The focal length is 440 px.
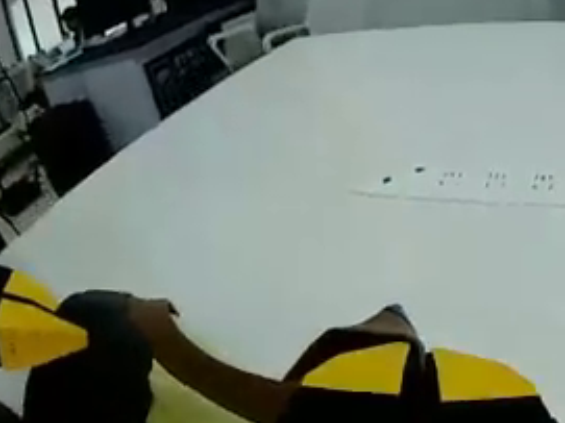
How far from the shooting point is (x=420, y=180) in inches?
15.38

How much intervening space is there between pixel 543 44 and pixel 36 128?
8.686ft

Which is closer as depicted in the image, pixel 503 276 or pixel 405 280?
pixel 503 276

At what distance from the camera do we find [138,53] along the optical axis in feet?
6.512

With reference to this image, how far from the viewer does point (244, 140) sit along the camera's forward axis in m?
0.583

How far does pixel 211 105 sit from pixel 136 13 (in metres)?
2.432

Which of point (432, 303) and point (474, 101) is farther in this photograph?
point (474, 101)

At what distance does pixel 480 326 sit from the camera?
0.798 ft

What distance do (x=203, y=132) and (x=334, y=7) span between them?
6.897ft

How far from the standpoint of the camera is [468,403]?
79 mm

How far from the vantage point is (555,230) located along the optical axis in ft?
0.920

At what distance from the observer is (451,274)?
0.938ft

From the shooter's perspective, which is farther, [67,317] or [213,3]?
[213,3]

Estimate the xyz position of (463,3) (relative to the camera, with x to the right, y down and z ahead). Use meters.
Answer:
(0.417, -0.500, 0.900)

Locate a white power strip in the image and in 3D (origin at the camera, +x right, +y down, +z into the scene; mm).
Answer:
[522, 184], at (203, -20, 335)

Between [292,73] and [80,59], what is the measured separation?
208.4 centimetres

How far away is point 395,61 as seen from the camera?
2.302 feet

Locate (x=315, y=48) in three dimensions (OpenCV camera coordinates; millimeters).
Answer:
(63, -351, 912)
